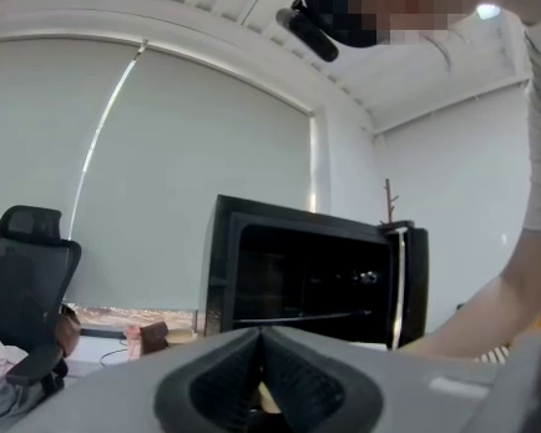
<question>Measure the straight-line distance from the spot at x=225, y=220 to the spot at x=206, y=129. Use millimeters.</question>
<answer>1357 millimeters</answer>
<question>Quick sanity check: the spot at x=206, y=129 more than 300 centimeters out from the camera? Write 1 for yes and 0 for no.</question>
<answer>0</answer>
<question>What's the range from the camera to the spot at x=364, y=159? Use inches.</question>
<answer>85.9 inches</answer>
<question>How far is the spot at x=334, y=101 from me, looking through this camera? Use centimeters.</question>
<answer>201.1 centimeters</answer>
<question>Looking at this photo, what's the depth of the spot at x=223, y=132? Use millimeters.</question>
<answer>1417 millimeters</answer>
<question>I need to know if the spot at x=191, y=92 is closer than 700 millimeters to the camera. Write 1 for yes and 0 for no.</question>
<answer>0</answer>
